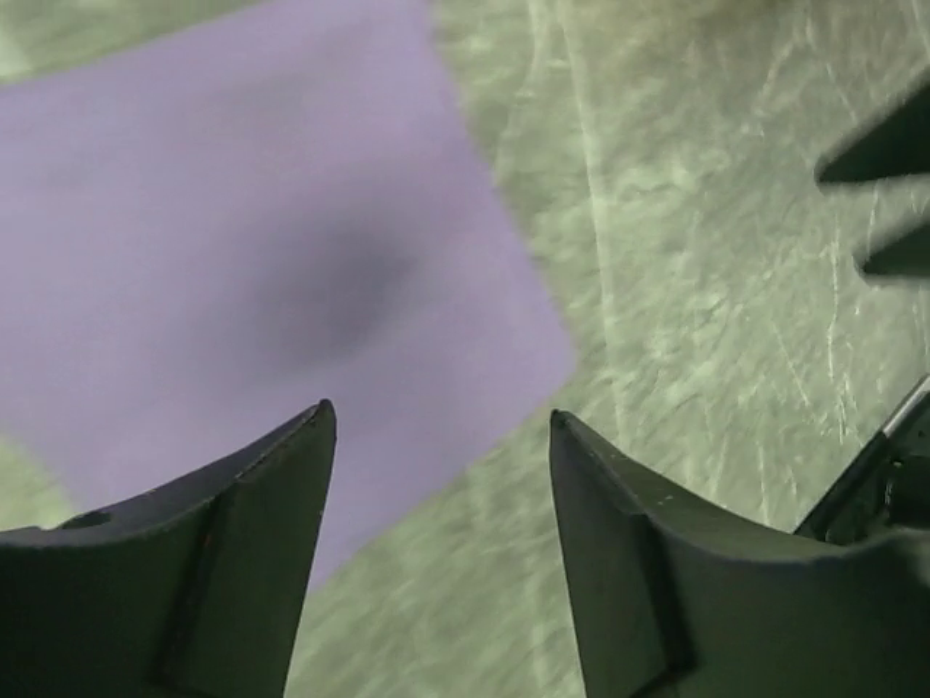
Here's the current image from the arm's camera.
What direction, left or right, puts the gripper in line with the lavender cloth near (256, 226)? Left.
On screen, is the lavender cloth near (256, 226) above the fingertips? Yes.
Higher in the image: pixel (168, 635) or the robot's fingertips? The robot's fingertips.
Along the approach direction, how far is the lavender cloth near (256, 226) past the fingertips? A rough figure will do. Roughly 120mm.
